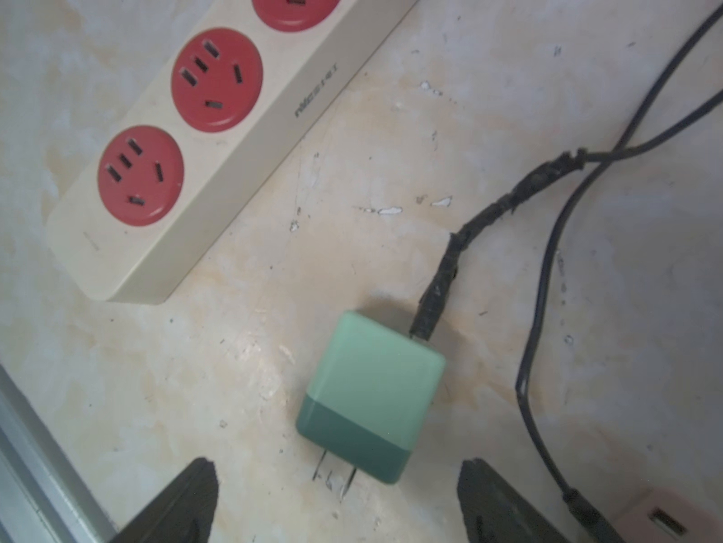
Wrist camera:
From where the picture was taken, the point at [260, 248] is about 137 mm away.
The segment joining the point at [551, 407] and the point at [131, 516] has a length of 193 mm.
From the viewpoint of this photo, the point at [453, 404] is 123 mm away.
The depth of the point at [574, 274] is 124 mm.
From where the picture was taken, the point at [551, 407] is about 120 mm away.
Relative to the camera, the point at [520, 164] sits at a depth of 129 mm.
